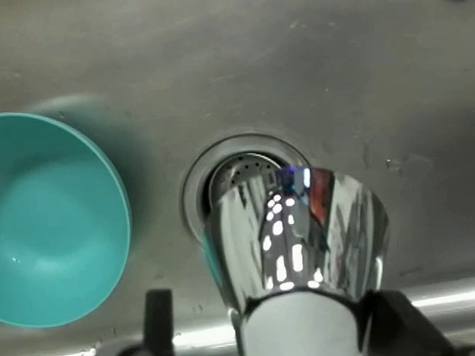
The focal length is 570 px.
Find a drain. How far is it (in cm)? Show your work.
Pixel: (248, 155)
Edge pixels: (182, 208), (281, 141)
Size in pixels = √((281 - 182)² + (208 - 141)²) = 120 px
Real size ≈ 9.8 cm
Depth = focal length × real size / size in pixels = 570 × 9.8 / 120 = 46.5 cm
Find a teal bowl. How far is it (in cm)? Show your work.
Pixel: (23, 204)
Edge pixels: (24, 114), (24, 326)
Size in pixels = 326 - 114 = 212 px
Real size ≈ 16.9 cm
Depth = focal length × real size / size in pixels = 570 × 16.9 / 212 = 45.4 cm
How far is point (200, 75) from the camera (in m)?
0.448
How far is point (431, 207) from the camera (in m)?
0.451
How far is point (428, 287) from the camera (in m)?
0.463
